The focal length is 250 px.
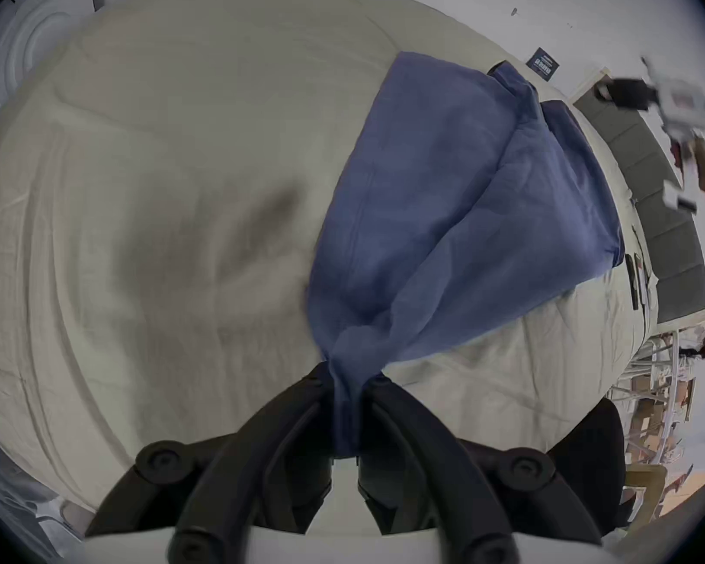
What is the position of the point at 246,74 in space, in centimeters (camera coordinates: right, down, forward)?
(-9.2, -17.7, 14.6)

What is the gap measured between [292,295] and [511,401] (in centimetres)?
18.9

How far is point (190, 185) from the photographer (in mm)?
118

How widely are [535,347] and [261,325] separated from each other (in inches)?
8.86

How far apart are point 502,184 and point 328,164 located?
0.501ft

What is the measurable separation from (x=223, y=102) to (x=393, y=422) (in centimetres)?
22.0

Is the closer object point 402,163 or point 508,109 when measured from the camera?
point 402,163

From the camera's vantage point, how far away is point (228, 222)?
0.12 metres

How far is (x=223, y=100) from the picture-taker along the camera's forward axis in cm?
13.5

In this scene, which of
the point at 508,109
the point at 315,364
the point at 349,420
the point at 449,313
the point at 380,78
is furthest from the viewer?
the point at 508,109

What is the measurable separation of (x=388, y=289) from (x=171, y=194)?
0.14 meters

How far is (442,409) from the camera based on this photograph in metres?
0.14

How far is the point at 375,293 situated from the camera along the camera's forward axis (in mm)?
144

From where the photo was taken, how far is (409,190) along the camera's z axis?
160mm

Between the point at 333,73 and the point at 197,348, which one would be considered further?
the point at 333,73

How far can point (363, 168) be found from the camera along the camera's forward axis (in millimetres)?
154

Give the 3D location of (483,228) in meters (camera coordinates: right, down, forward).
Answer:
(0.097, -0.038, 0.161)

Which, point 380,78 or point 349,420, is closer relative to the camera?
point 349,420

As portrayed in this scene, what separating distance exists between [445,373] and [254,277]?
0.13 meters

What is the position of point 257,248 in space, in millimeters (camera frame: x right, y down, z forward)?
(-51, -17, 125)

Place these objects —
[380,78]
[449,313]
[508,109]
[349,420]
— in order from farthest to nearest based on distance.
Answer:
[508,109] → [380,78] → [449,313] → [349,420]

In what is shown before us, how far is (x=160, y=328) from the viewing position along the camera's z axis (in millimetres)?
101

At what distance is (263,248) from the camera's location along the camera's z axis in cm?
12.6
